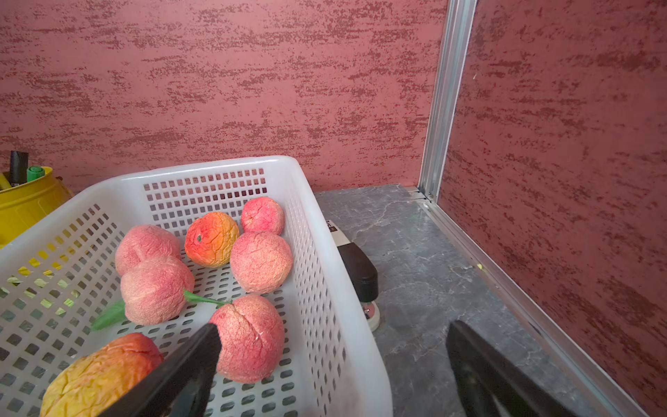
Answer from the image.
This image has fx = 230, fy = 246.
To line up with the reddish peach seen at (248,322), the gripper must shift left.
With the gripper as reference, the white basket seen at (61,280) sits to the left.
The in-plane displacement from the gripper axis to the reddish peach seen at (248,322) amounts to 2.6 inches to the left and 3.0 inches down.
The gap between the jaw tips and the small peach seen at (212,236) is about 9.2 inches.
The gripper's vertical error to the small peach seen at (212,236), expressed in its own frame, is 2.7 inches down.
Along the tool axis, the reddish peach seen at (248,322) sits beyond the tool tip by 2.6 inches.
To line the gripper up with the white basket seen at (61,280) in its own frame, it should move 9.9 inches to the left and 2.7 inches down.
